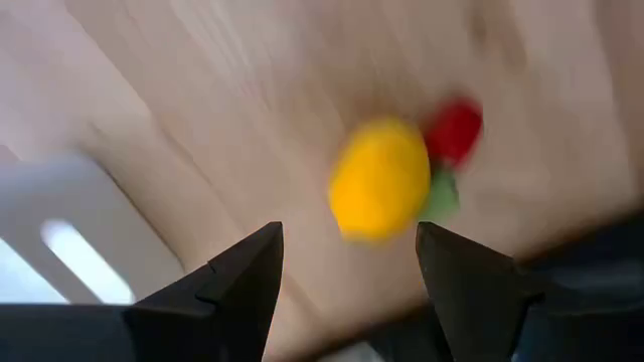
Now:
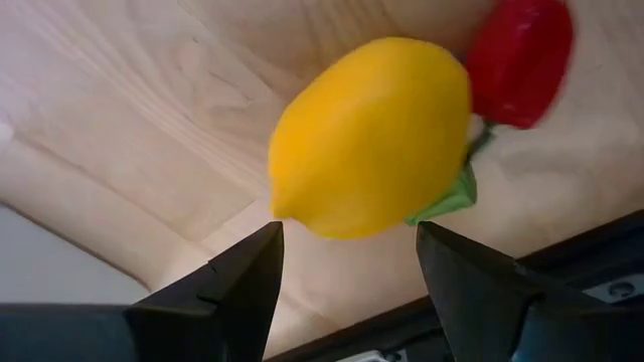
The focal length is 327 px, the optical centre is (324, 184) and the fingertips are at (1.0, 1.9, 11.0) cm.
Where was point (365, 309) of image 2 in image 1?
[368, 316]
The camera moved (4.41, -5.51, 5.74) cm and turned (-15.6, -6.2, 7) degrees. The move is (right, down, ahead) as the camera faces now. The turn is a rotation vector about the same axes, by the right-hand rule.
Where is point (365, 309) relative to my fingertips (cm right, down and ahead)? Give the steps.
In image 1: (368, 316)
Lens distortion: small
Without the rotation = (368, 316) rotated by (15.6, 6.2, -7) degrees = (411, 214)
Disparity in y = 214 − 309 = -95 px
Pixels from centre = 214 − 184 = 30 px
Depth = (focal length × move down − pixels from centre × move ahead) / disparity = (327 × (-5.51) − 30 × 5.74) / (-95) = (-1801.77 − 172.2) / (-95) = -1973.97 / (-95) = 20.8 cm
Right of the camera = (x − centre x) × depth / focal length = (365 − 324) × 20.8 / 327 = 2.6 cm
Down from the camera = (y − centre y) × depth / focal length = (309 − 184) × 20.8 / 327 = 8.0 cm
From the fingertips = (right, down, depth) − fingertips = (2.6, 8.0, 20.8) − (1.0, 1.9, 11.0) = (1.6, 6.1, 9.8) cm
Would closing now pinch that exact spot? no
